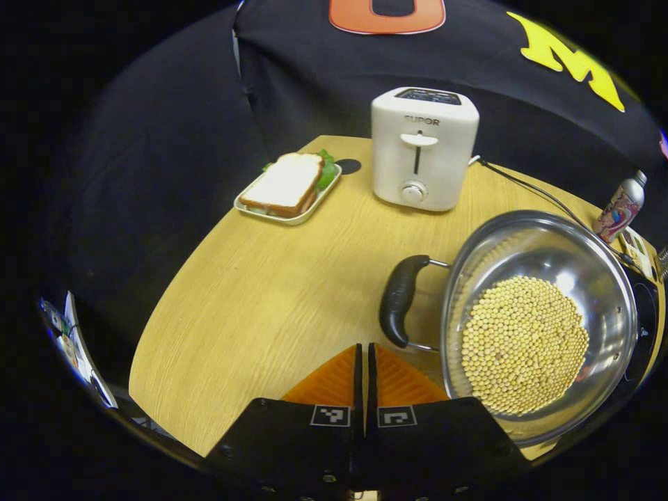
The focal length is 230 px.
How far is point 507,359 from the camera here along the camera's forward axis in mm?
132

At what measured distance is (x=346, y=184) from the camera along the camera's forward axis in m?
0.326

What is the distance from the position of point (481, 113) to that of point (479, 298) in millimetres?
472

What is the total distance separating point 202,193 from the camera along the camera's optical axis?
49.7cm

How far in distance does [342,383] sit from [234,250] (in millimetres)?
238

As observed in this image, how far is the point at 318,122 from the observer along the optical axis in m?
0.490

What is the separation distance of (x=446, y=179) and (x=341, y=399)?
0.251 meters

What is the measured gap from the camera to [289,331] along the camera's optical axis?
198mm

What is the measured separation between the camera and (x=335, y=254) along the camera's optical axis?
24.7cm

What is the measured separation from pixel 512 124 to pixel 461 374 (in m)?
0.565

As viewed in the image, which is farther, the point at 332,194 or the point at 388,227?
the point at 332,194

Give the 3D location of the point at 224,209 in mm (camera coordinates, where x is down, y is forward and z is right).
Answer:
(-128, 566, -313)

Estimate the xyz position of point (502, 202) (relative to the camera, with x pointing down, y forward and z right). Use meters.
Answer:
(-0.087, 0.263, 0.254)

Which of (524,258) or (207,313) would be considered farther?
(207,313)

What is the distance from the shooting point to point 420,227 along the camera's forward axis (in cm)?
25.4

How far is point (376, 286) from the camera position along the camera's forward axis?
0.704 ft

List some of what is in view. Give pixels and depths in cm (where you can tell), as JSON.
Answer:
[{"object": "white toaster", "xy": [424, 147], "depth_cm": 19.3}, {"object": "bottle", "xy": [618, 208]}]

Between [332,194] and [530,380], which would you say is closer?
[530,380]
